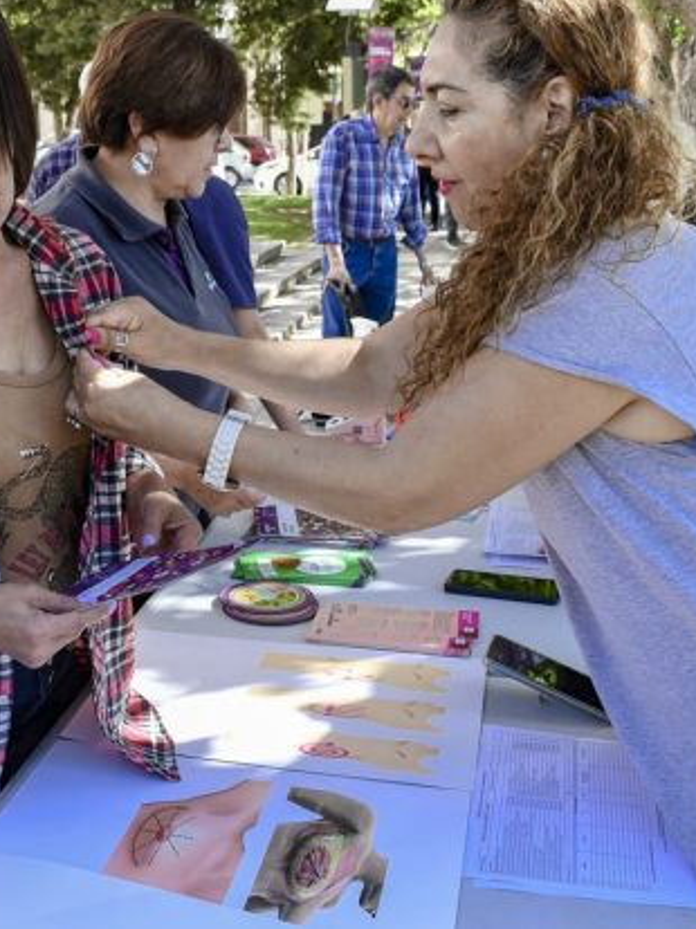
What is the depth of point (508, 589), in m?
2.254
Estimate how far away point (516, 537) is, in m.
2.438
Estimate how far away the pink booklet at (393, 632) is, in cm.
208.2
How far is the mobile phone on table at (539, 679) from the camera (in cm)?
179.2
